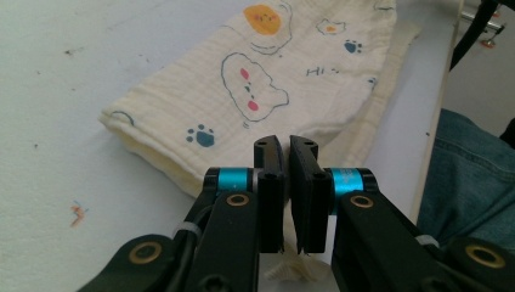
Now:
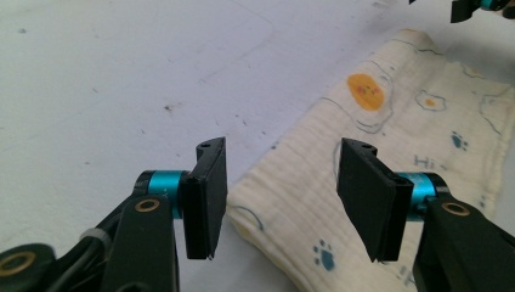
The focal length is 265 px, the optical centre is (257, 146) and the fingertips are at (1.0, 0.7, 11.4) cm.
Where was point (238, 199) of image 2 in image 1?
[115, 106]
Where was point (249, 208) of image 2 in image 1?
[123, 110]
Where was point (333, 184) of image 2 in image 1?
[220, 86]
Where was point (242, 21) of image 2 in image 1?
out of view
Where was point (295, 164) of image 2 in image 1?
[180, 75]
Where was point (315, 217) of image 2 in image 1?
[196, 108]
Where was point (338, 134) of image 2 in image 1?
[228, 49]
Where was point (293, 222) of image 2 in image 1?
[168, 113]
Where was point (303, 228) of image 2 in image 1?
[177, 116]
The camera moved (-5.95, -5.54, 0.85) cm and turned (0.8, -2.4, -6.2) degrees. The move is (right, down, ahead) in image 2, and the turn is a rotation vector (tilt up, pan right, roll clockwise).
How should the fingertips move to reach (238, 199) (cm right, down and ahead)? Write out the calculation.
In image 1: (115, 106)
Lens distortion: small
With the camera's turn undone = (115, 106) rotated by (-0.8, 2.4, 6.2) degrees = (134, 96)
Parallax in x = 134 - 238 = -104 px
Pixels from centre = 134 - 257 = -123 px
Depth = (focal length · move right - pixels from centre · move ahead) / parallax = (265 · (-5.95) - (-123) · 0.85) / (-104) = (-1576.75 - (-104.55)) / (-104) = -1472.2 / (-104) = 14.2 cm
Right of the camera = (x - centre x) · depth / focal length = (238 - 257) · 14.2 / 265 = -1.0 cm
Down from the camera = (y - centre y) · depth / focal length = (199 - 146) · 14.2 / 265 = 2.8 cm
Offset = (right, down, depth) - fingertips = (-1.0, 2.8, 14.2) - (1.0, 0.7, 11.4) = (-2.0, 2.1, 2.8) cm
Between the fingers? no
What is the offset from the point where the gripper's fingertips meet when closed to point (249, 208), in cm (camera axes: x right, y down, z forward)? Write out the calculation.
In image 1: (123, 110)
Lens distortion: small
With the camera's turn undone = (123, 110) rotated by (-0.8, 2.4, 6.2) degrees = (141, 101)
Parallax in x = 141 - 249 = -108 px
Pixels from centre = 141 - 257 = -116 px
Depth = (focal length · move right - pixels from centre · move ahead) / parallax = (265 · (-5.95) - (-116) · 0.85) / (-108) = (-1576.75 - (-98.6)) / (-108) = -1478.15 / (-108) = 13.7 cm
Right of the camera = (x - centre x) · depth / focal length = (249 - 257) · 13.7 / 265 = -0.4 cm
Down from the camera = (y - centre y) · depth / focal length = (208 - 146) · 13.7 / 265 = 3.2 cm
Offset = (right, down, depth) - fingertips = (-0.4, 3.2, 13.7) - (1.0, 0.7, 11.4) = (-1.4, 2.5, 2.3) cm
Between the fingers? no
